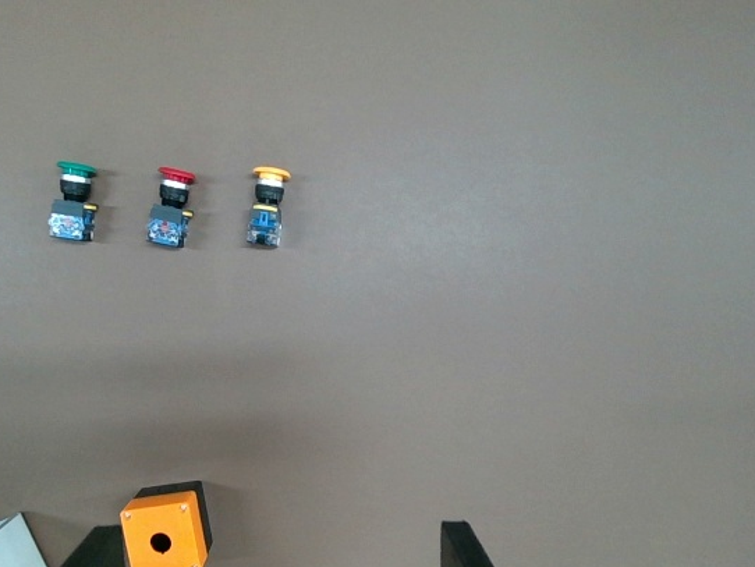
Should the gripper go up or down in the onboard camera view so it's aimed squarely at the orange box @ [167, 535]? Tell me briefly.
Needs to go down.
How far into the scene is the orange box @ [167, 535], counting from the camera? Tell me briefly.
Looks like 55.2 centimetres.
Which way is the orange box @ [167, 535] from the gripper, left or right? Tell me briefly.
Easy: left.
